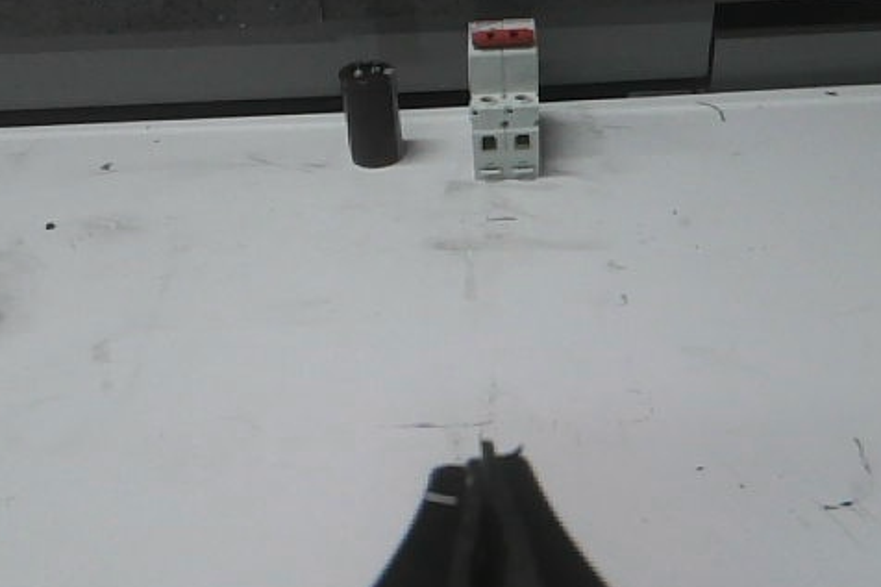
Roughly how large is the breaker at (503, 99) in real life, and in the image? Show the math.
True size ≈ 8.1 cm
Edges: (502, 21), (505, 178)
Size in the image = √((505 - 502)² + (178 - 21)²) = 157 px
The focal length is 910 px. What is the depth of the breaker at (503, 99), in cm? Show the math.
Depth = focal length × true size / size in the image = 910 × 8.1 / 157 = 46.9 cm
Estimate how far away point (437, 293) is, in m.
0.415
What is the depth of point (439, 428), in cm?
34.2
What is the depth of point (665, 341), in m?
0.374
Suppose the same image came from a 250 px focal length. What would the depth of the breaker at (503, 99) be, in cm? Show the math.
Depth = focal length × true size / size in the image = 250 × 8.1 / 157 = 12.9 cm
